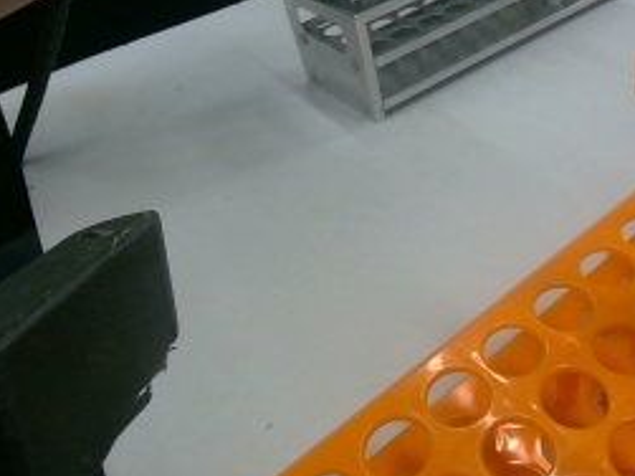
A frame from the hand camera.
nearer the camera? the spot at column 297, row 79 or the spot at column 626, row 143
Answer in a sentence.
Comparing the spot at column 297, row 79 with the spot at column 626, row 143, the nearer to the camera is the spot at column 626, row 143.
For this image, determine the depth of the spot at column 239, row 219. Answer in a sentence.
The spot at column 239, row 219 lies at roughly 32.3 cm from the camera.
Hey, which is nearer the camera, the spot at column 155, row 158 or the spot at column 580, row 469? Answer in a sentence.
Between the spot at column 155, row 158 and the spot at column 580, row 469, the one more in the foreground is the spot at column 580, row 469.
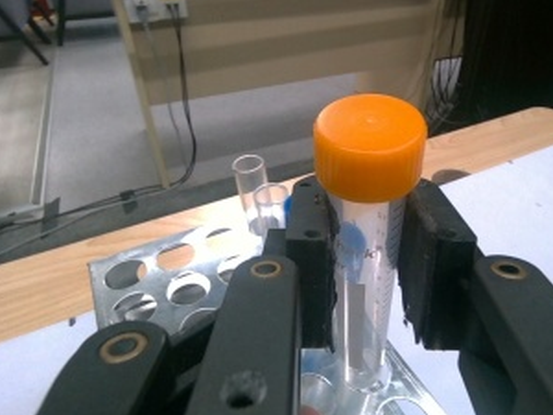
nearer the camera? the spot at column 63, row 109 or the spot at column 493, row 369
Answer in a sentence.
Comparing the spot at column 63, row 109 with the spot at column 493, row 369, the nearer to the camera is the spot at column 493, row 369.
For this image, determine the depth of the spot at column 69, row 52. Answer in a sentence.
The spot at column 69, row 52 lies at roughly 319.6 cm from the camera.
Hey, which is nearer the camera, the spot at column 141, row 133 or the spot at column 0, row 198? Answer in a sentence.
Between the spot at column 141, row 133 and the spot at column 0, row 198, the one more in the foreground is the spot at column 0, row 198.
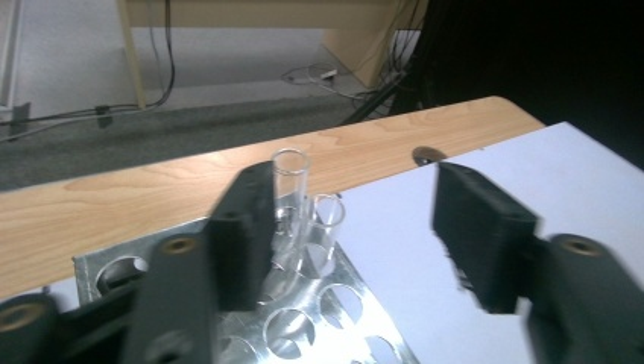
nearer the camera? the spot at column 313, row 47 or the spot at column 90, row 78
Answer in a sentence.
Comparing the spot at column 313, row 47 with the spot at column 90, row 78, the nearer to the camera is the spot at column 90, row 78.
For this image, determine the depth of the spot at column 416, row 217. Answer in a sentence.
The spot at column 416, row 217 lies at roughly 28.0 cm from the camera.
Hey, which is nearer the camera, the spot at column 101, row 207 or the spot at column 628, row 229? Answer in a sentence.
Between the spot at column 101, row 207 and the spot at column 628, row 229, the one more in the foreground is the spot at column 101, row 207.
